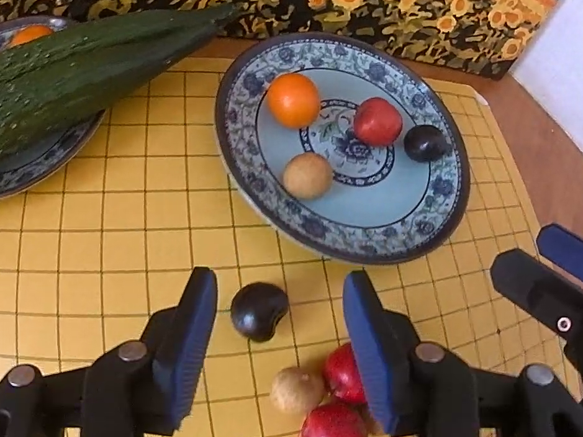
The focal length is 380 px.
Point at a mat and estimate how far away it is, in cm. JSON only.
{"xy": [45, 254], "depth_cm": 16.8}
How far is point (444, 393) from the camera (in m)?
0.062
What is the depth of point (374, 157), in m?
0.245
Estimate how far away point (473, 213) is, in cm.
25.2
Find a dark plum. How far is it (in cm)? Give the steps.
Location: (259, 311)
Opposite edges: (234, 295), (279, 323)
Apparent size = √((279 − 234)² + (323 − 295)²) = 53 px
Real size ≈ 2.4 cm
Depth = focal length × real size ÷ apparent size = 380 × 2.4 ÷ 53 = 17.2 cm
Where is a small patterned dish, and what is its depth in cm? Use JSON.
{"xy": [45, 161], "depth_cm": 18.3}
